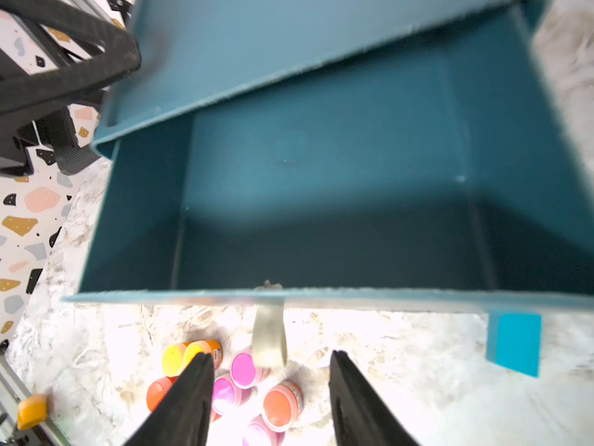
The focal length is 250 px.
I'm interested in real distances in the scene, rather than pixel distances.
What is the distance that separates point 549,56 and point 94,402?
0.705 meters

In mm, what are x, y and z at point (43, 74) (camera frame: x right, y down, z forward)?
(-104, -56, 91)

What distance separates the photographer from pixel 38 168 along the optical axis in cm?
50.2

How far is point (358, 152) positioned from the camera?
0.143 metres

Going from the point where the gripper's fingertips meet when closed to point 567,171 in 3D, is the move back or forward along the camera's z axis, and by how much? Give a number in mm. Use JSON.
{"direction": "back", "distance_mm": 19}

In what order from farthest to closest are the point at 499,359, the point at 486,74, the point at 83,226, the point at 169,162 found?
the point at 83,226 → the point at 499,359 → the point at 169,162 → the point at 486,74

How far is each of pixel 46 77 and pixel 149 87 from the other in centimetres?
4.3

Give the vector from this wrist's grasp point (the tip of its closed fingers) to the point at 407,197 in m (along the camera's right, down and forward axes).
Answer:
(0.064, -0.062, 0.037)

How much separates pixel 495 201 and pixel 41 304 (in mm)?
710

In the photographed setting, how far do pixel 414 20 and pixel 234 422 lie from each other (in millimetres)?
352

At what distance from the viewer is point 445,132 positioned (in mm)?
132

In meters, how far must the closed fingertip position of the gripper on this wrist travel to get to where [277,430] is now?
0.190

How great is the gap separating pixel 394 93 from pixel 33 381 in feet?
2.219

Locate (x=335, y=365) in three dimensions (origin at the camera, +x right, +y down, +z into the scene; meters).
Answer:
(0.013, 0.046, 0.089)

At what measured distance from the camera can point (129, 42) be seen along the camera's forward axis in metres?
0.114

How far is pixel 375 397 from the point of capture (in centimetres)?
7.4

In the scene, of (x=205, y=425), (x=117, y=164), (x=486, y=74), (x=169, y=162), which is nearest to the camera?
(x=205, y=425)

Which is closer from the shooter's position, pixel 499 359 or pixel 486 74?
pixel 486 74

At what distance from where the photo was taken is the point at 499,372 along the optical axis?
8.90 inches

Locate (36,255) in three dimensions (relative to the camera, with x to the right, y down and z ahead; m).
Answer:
(-0.606, 0.071, 0.520)

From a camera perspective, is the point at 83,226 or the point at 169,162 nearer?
the point at 169,162

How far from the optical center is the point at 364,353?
0.852 ft

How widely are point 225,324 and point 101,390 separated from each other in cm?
23.5

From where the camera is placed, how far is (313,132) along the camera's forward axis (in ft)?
0.501

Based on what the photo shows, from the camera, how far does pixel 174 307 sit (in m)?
0.349

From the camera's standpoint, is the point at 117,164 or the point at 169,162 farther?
the point at 169,162

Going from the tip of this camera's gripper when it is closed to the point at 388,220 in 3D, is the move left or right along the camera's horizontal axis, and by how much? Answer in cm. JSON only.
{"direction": "right", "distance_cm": 5.5}
